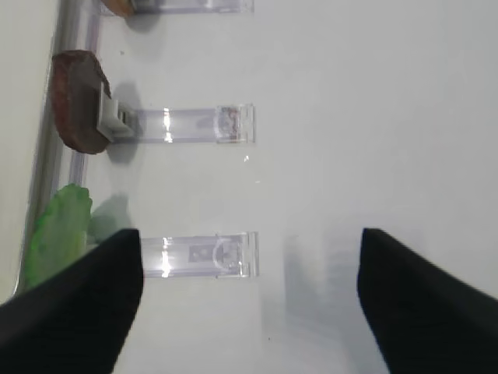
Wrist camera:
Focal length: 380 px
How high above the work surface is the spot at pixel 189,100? About 0.0 cm.
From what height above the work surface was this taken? About 35.1 cm.
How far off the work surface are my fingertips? About 22.6 cm.
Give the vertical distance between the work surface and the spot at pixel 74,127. About 7.6 cm.
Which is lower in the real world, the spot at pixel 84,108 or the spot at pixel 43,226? The spot at pixel 84,108.
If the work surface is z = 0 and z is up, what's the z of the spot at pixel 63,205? About 7.7 cm.
